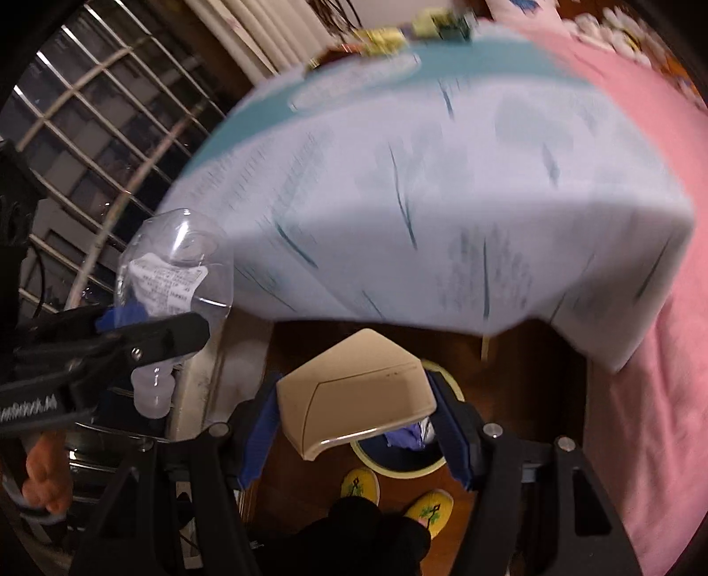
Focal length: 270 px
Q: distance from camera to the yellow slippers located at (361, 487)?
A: About 61.4 centimetres
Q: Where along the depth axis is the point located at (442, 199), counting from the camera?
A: About 13.7 centimetres
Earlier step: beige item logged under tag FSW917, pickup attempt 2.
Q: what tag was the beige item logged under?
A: It was logged under tag FSW917.
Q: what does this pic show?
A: A wide-angle view of a gripper holding a beige object beside a cloth-covered table in a room with pink bedding.
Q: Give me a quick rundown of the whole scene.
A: A gripper is holding a beige angular object in front of a table draped with a white and teal patterned cloth. Pink bedding is on the right, and a barred window is on the left with a clear plastic bottle in front of it. Below are a brown floor, a round bin and a person's feet in yellow slippers.
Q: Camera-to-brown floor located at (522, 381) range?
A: About 61.0 centimetres
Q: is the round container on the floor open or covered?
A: It's open, with something purple visible inside.
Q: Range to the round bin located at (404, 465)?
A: About 50.2 centimetres
